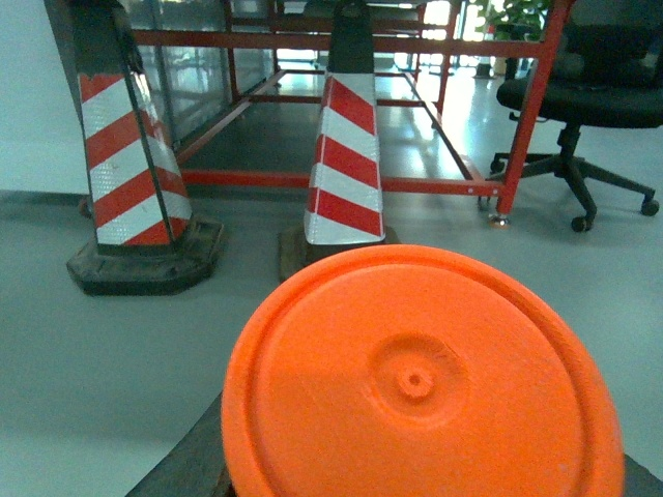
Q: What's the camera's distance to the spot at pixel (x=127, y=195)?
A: About 99.8 centimetres
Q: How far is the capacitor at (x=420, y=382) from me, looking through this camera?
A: About 6.6 centimetres
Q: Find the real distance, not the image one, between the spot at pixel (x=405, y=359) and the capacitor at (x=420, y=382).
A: About 0.4 centimetres
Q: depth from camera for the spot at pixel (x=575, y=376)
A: About 6.4 centimetres
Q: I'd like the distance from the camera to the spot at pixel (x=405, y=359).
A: About 6.7 centimetres
